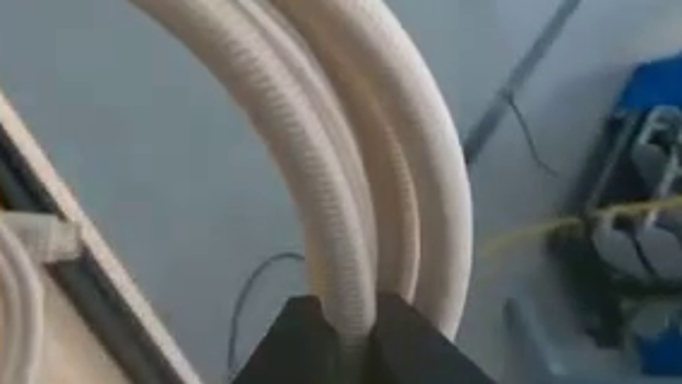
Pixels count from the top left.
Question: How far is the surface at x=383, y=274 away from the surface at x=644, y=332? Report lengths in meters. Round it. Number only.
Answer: 3.0

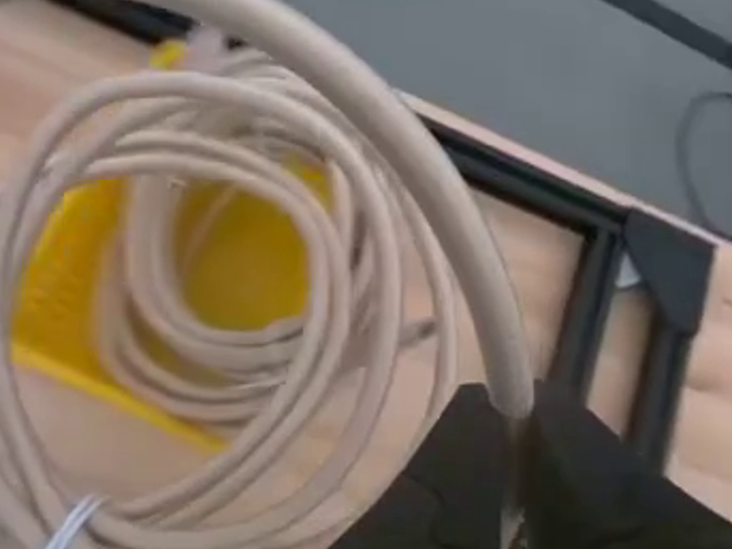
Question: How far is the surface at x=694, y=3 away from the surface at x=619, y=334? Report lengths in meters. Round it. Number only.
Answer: 1.5

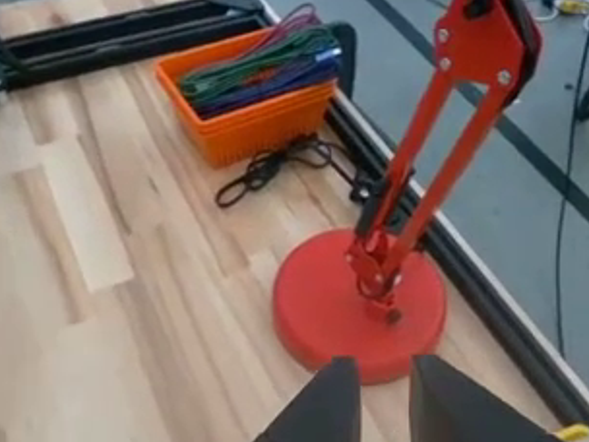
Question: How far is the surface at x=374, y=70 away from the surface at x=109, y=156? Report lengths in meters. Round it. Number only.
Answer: 1.7

